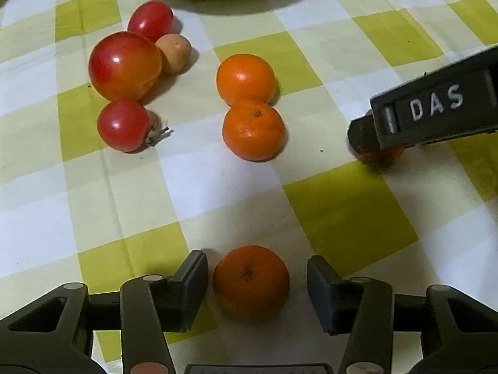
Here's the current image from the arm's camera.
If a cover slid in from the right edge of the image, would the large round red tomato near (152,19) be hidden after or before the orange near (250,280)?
after
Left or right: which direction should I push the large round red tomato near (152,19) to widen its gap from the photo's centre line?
left
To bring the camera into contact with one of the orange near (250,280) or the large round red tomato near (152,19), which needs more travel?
the large round red tomato
